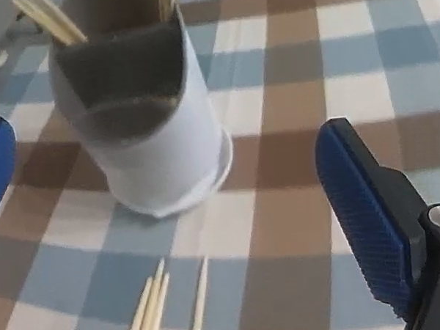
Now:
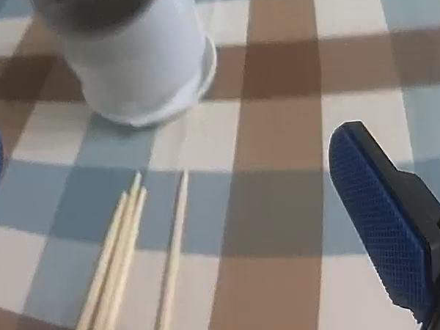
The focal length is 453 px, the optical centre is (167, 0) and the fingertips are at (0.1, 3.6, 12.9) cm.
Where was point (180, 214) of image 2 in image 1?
[201, 296]
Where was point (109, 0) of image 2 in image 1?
[132, 109]
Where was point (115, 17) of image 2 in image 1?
[139, 128]
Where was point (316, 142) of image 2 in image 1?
[325, 227]
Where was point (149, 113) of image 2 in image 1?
[171, 204]
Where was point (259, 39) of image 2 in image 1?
[272, 129]
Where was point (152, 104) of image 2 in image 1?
[173, 196]
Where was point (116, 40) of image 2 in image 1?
[140, 146]
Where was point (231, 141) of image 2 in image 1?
[247, 229]
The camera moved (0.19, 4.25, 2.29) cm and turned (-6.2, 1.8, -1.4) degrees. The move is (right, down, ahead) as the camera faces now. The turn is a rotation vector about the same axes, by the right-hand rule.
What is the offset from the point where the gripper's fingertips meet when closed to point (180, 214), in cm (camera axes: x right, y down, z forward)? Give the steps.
Same point in image 1: (201, 296)
Lens distortion: too large to triangulate
Depth by eye ≈ 27.6 cm
Right of the camera ≈ 0.8 cm
Down from the camera ≈ 14.1 cm
Offset = (right, down, depth) - fingertips = (0.8, 14.1, 27.6) - (0.1, 3.6, 12.9) = (0.7, 10.5, 14.7) cm
If I closed now, would that point be between the fingertips? no
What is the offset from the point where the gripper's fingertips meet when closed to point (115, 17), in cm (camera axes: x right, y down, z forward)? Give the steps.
Same point in image 1: (139, 128)
Lens distortion: small
With the camera's turn undone = (139, 128) rotated by (6.2, -1.8, 1.4) degrees = (123, 76)
Shift in y = 76 - 17 = 59 px
Pixels from centre = 76 - 0 = 76 px
Depth = (focal length · move down - pixels from centre · move ahead) / shift = (453 · 4.25 - 76 · 2.29) / 59 = (1925.25 - 174.04) / 59 = 1751.21 / 59 = 29.7 cm
Right of the camera = (x - centre x) · depth / focal length = (115 - 167) · 29.7 / 453 = -3.4 cm
Down from the camera = (y - centre y) · depth / focal length = (17 - 0) · 29.7 / 453 = 1.1 cm
Offset = (right, down, depth) - fingertips = (-3.4, 1.1, 29.7) - (0.1, 3.6, 12.9) = (-3.5, -2.5, 16.8) cm
If I closed now, would that point be between the fingertips? no
